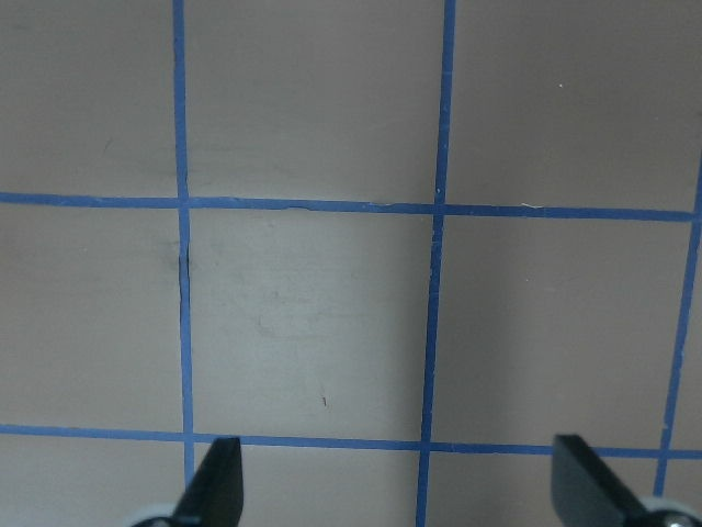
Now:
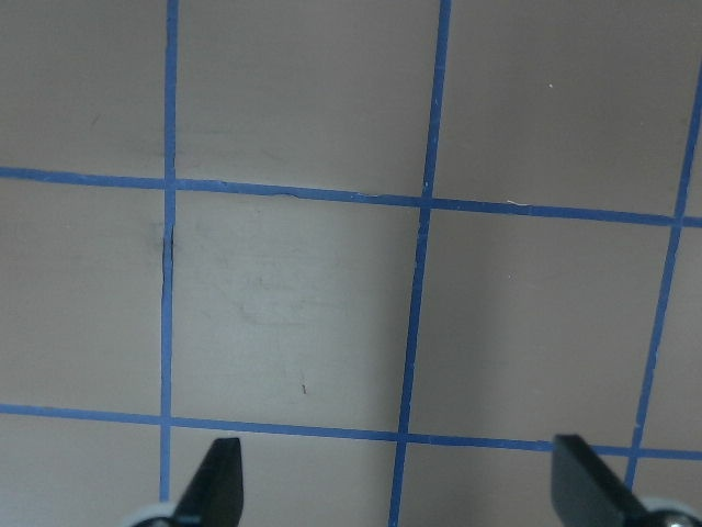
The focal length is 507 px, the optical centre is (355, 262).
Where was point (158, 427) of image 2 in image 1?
[181, 444]
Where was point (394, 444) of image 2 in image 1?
[417, 453]
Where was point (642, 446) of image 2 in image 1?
[671, 447]
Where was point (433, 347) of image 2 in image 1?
[453, 354]
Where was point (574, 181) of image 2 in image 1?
[589, 181]
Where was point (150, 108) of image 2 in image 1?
[161, 128]
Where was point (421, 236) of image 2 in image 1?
[436, 243]
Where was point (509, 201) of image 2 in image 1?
[523, 204]
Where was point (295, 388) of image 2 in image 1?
[316, 400]
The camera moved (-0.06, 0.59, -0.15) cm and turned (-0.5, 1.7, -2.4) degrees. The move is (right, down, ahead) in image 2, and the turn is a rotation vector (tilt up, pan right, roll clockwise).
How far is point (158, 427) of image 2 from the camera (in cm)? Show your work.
Match in image 1: (181, 444)
Lens distortion: small
Corrected for the turn = (181, 444) rotated by (0.5, -1.7, 2.4) degrees = (157, 433)
Parallax in y = 433 - 427 = 6 px, too small to triangulate
Estimated depth ~ 51.7 cm
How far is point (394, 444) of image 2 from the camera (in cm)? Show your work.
Match in image 1: (417, 453)
Lens distortion: small
Corrected for the turn = (417, 453) rotated by (0.5, -1.7, 2.4) degrees = (394, 450)
Parallax in y = 450 - 444 = 6 px, too small to triangulate
Estimated depth ~ 52.1 cm
